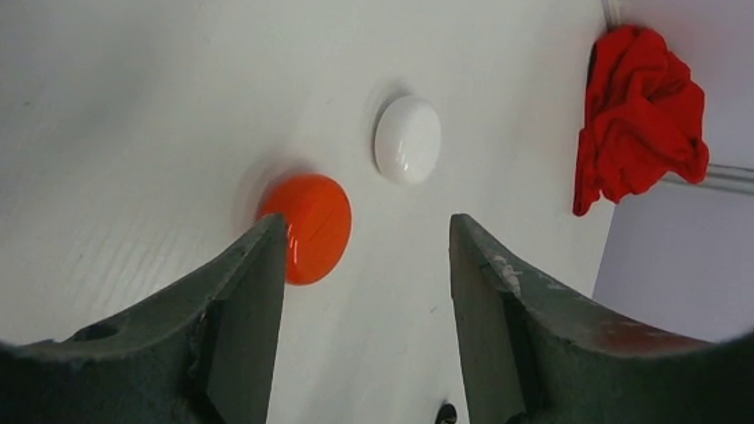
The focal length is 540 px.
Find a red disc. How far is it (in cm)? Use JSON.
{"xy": [313, 201], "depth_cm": 22.4}
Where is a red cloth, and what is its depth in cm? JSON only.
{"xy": [644, 105], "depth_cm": 56.2}
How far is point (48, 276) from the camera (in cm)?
15.9
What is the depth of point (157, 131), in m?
0.18
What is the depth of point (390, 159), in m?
0.28
